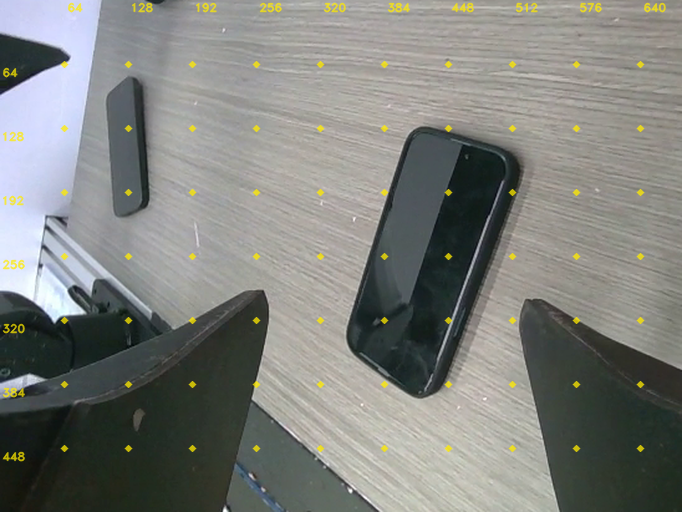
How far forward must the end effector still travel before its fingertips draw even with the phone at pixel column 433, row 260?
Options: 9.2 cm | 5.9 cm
9.2 cm
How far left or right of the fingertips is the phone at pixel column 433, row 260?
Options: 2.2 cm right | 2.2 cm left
2.2 cm right
